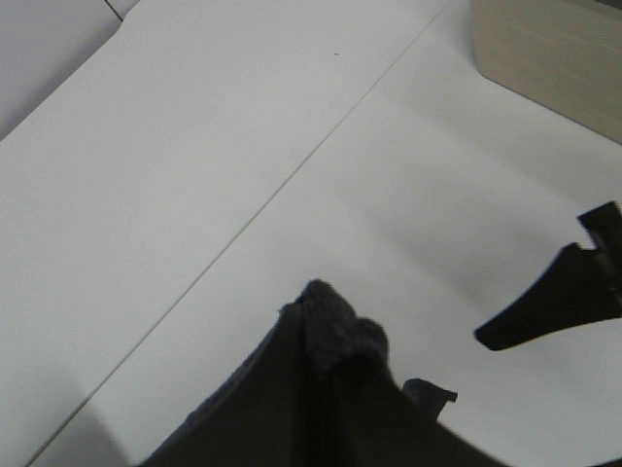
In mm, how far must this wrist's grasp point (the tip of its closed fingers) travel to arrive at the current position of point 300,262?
503

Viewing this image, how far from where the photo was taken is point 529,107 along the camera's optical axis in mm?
618

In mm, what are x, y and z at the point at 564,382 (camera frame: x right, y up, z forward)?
(249, -166, 473)

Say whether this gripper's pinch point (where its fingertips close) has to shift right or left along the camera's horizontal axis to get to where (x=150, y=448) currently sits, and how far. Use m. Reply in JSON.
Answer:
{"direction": "left", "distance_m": 0.188}

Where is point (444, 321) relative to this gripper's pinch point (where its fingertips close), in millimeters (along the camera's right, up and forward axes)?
(150, -89, 412)

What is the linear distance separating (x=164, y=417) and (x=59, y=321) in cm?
23.9

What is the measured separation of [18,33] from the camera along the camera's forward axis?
0.875m

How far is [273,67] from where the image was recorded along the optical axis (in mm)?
801

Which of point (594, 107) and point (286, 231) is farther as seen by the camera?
point (286, 231)

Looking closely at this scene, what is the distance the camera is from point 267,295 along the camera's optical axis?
61.6 cm

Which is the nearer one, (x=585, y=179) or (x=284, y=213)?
(x=585, y=179)

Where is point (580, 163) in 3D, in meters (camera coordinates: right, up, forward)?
(0.317, 0.056, 0.565)

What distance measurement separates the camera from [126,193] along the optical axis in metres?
0.778

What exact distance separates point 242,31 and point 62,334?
578mm

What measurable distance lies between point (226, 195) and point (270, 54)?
0.269m

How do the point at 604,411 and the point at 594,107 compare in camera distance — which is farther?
the point at 594,107

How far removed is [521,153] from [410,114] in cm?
15.6

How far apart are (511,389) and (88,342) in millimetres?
540

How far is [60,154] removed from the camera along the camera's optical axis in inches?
34.37

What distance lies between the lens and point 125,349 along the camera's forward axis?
64.7 centimetres

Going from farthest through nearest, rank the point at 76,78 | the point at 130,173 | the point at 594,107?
the point at 76,78
the point at 130,173
the point at 594,107

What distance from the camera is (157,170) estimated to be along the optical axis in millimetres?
778

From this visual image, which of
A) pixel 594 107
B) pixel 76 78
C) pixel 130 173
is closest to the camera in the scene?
pixel 594 107

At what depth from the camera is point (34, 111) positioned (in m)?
0.953

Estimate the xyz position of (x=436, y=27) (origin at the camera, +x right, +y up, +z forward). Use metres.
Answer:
(0.192, 0.278, 0.728)

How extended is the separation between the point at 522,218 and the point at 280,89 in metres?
0.419

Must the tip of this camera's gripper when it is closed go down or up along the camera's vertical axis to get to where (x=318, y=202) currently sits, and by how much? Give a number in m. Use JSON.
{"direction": "up", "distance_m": 0.045}
